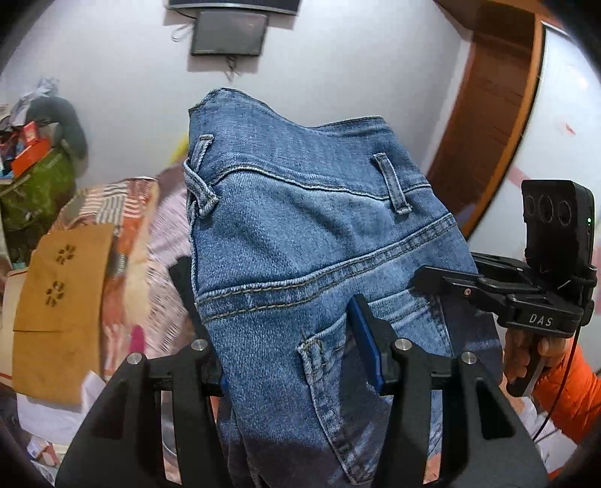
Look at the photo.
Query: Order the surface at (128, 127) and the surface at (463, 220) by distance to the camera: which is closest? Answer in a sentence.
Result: Measured from the camera, the closer of the surface at (128, 127) and the surface at (463, 220) is the surface at (128, 127).
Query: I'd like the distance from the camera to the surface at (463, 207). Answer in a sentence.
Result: In this image, the depth of the surface at (463, 207) is roughly 1.73 m.
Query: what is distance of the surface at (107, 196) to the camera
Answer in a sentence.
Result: Looking through the camera, the surface at (107, 196) is about 0.64 m away.
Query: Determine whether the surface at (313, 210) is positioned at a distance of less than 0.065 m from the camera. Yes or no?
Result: No
